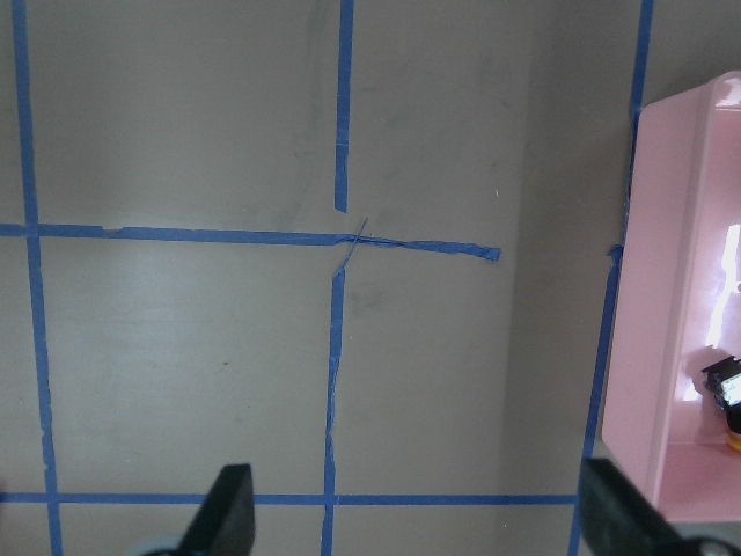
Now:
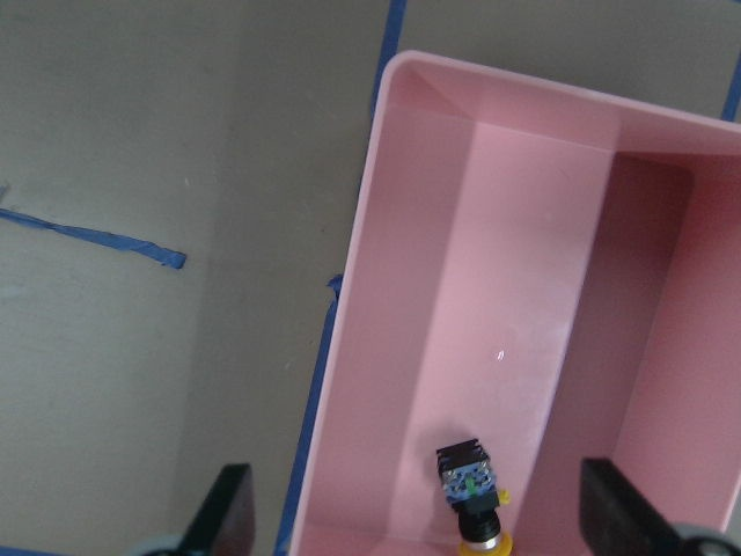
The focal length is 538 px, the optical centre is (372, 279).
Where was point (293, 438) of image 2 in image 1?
[590, 377]
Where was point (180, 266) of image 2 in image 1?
[496, 259]
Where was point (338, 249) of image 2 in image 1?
[615, 224]
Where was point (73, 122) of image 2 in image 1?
[411, 162]
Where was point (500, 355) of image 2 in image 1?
out of view
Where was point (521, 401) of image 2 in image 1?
out of view
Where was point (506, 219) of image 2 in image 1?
out of view
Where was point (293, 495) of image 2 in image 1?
[593, 422]
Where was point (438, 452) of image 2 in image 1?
[704, 371]
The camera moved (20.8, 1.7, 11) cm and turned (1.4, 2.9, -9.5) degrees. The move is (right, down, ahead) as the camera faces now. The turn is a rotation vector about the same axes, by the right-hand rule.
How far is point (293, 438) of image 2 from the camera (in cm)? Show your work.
Match in image 1: (590, 377)
Lens distortion: small
With the camera's turn undone = (590, 377) rotated by (-1.4, -2.9, 9.5) degrees = (540, 421)
Disparity in x = 540 - 293 = 247 px
Pixels from centre = 540 - 372 = 168 px
Depth = (focal length * move right - pixels from centre * move ahead) / disparity = (538 * 20.8 - 168 * 11) / 247 = (11190.4 - 1848) / 247 = 9342.4 / 247 = 37.8 cm
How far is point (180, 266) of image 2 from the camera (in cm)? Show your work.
Match in image 1: (496, 259)
Lens distortion: small
With the camera's turn undone = (496, 259) rotated by (-1.4, -2.9, 9.5) degrees = (468, 291)
Disparity in x = 468 - 180 = 288 px
Pixels from centre = 468 - 372 = 96 px
Depth = (focal length * move right - pixels from centre * move ahead) / disparity = (538 * 20.8 - 96 * 11) / 288 = (11190.4 - 1056) / 288 = 10134.4 / 288 = 35.2 cm
